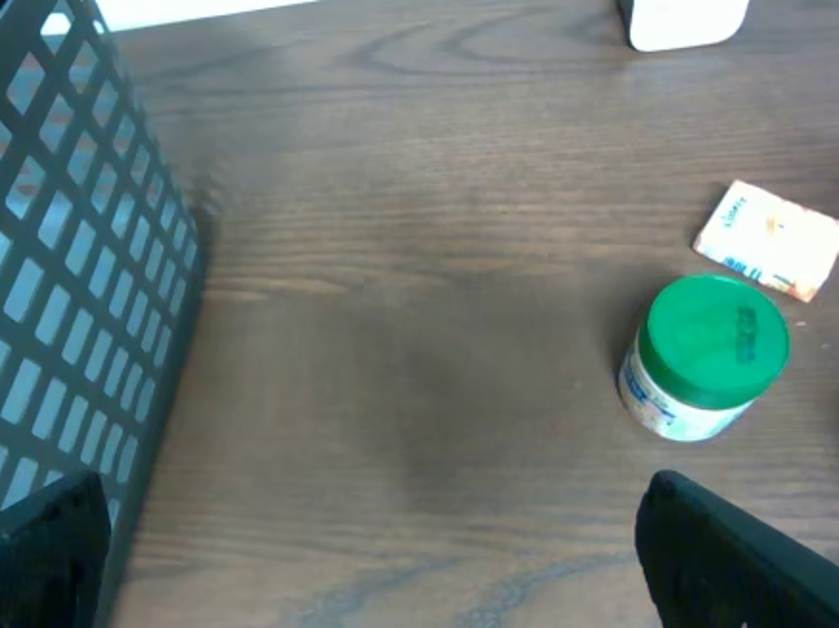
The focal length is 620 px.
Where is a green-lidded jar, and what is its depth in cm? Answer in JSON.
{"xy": [705, 358], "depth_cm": 30.3}
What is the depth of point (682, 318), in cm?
31.4
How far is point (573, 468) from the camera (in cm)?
36.6
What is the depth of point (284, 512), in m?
0.381
